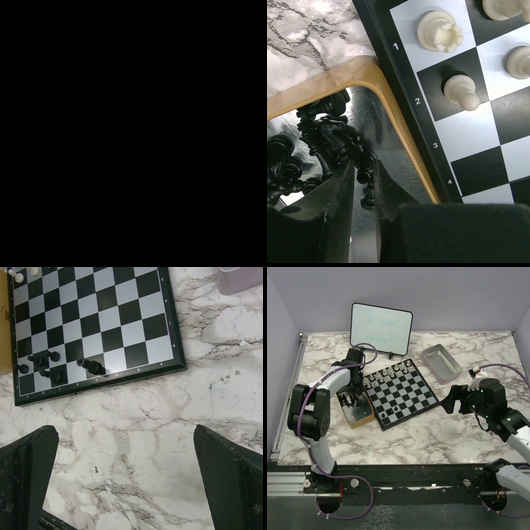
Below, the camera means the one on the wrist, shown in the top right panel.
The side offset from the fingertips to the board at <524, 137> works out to 9.7 cm to the right.
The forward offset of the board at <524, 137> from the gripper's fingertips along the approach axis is 0.7 cm.
